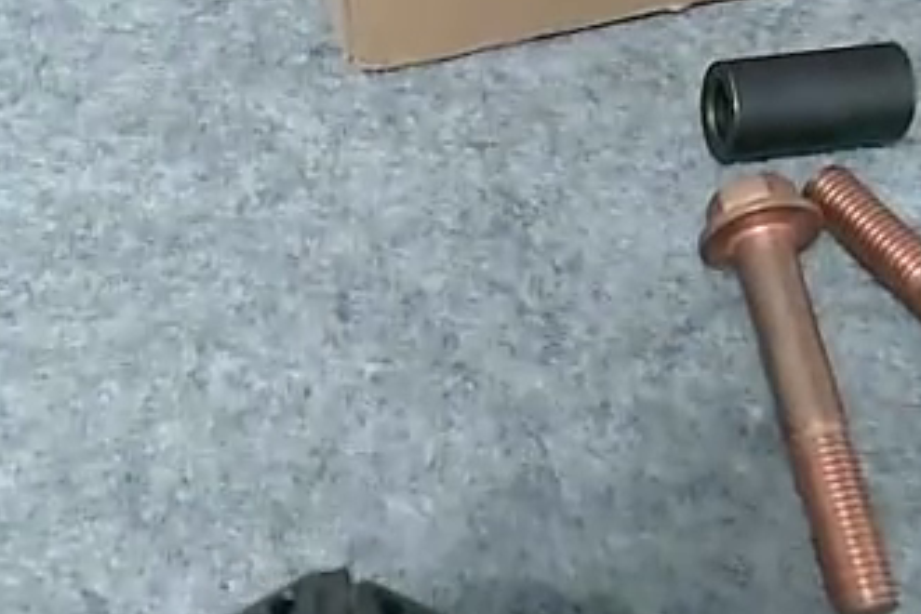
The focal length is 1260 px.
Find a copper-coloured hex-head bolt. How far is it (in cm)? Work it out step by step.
Location: (757, 219)
Edges: (748, 180), (839, 612)
Span in the image = √((839 − 748)² + (612 − 180)²) = 441 px
Actual span ≈ 7.2 cm
Depth = focal length × actual span ÷ span in the image = 1260 × 7.2 ÷ 441 = 20.6 cm
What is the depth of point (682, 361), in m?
0.21
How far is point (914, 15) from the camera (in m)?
0.26
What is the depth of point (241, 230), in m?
0.23
